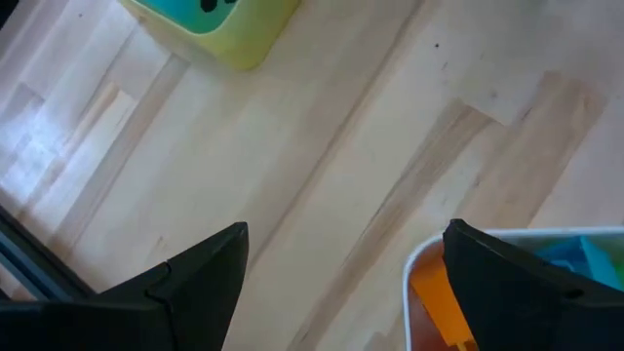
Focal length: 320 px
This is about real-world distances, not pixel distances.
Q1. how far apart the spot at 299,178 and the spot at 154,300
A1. 18.4 centimeters.

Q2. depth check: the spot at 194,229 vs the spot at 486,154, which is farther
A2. The spot at 194,229.

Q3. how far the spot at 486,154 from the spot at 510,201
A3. 3.5 centimeters.

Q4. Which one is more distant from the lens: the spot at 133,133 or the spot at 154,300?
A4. The spot at 133,133.

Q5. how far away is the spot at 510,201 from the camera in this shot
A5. 21.0 centimeters.

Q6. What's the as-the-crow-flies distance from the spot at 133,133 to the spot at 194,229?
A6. 10.3 centimeters.

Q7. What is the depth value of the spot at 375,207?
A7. 22.6 centimeters.

